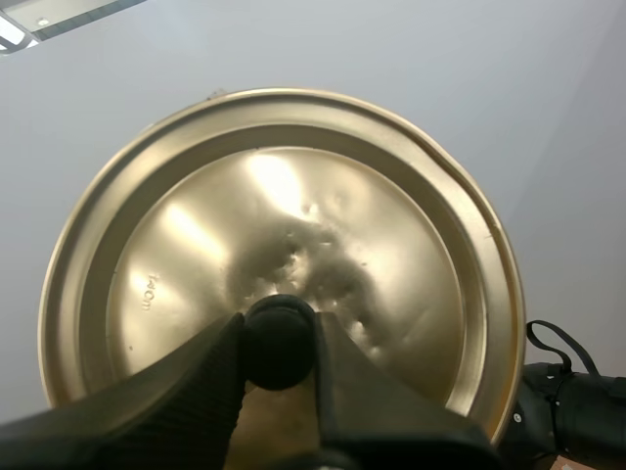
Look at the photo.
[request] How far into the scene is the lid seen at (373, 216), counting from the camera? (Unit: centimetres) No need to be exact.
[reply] 15 cm
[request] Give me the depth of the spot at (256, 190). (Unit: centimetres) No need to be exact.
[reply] 15 cm
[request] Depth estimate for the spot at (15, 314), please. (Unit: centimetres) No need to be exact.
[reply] 42 cm
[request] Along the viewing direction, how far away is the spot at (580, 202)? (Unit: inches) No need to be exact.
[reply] 22 in
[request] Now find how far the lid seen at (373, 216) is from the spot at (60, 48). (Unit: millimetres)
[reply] 419 mm
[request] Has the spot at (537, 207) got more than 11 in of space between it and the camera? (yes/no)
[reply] yes
